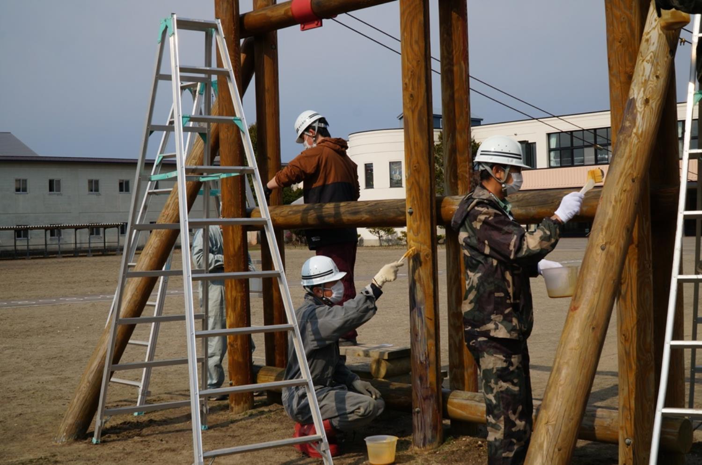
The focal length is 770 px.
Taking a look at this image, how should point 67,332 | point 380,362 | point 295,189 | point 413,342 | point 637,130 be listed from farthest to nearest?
point 295,189 > point 67,332 > point 380,362 > point 413,342 > point 637,130

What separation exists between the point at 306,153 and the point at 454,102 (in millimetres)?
1580

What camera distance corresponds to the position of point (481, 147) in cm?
487

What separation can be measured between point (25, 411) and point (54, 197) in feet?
141

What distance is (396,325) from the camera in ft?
41.1

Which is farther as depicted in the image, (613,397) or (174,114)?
(613,397)

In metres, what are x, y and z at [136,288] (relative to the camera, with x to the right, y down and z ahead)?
(-1.96, 0.51, 7.00)

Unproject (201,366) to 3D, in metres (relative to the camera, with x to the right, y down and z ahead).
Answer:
(-1.35, 1.21, 6.93)

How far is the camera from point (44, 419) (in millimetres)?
7168

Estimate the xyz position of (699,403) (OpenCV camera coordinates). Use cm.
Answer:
(292, 143, 642)

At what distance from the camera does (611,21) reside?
15.0 feet

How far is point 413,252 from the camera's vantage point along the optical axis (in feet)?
18.5

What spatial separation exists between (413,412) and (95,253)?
3975 cm

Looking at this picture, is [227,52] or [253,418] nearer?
[227,52]

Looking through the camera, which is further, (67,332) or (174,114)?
(67,332)

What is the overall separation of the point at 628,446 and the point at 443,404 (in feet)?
5.05

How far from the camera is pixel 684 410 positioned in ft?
12.4

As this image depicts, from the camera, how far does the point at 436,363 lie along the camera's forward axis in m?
5.66

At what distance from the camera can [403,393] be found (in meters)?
6.09

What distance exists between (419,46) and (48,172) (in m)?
46.0

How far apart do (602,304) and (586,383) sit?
0.41m

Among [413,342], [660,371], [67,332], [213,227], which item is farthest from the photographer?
[67,332]

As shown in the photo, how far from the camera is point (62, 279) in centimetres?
2538
